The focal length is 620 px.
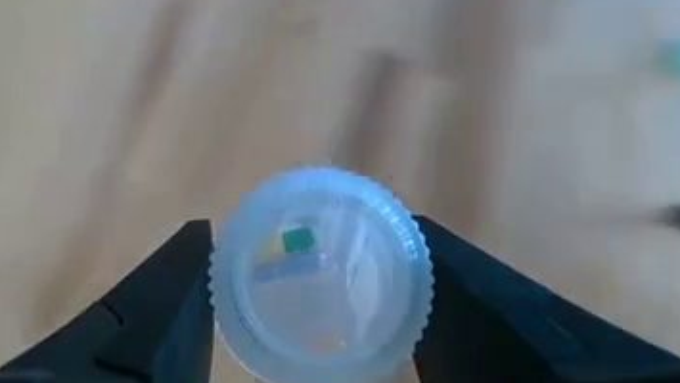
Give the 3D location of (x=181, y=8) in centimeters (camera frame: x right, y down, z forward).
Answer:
(-7.3, -8.4, 27.4)

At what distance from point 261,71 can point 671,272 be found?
0.824 feet

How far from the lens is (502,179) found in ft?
1.092

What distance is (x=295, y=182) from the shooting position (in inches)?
3.50

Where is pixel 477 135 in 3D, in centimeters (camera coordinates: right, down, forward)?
(7.0, -3.0, 33.1)

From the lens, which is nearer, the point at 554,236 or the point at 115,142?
the point at 115,142

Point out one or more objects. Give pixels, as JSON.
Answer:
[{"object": "clear bottle", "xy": [318, 280]}]

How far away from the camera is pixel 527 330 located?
0.233 ft

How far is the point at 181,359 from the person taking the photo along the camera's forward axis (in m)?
0.073

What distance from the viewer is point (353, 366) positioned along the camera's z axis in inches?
3.50

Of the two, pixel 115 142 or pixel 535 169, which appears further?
pixel 535 169

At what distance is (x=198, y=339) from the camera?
0.084 metres

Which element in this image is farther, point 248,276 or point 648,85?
point 648,85

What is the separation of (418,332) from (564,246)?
0.889 ft

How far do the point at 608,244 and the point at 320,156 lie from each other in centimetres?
16.8

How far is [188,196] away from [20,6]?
109 mm

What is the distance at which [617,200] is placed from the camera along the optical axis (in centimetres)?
36.2

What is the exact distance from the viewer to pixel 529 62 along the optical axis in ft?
1.153
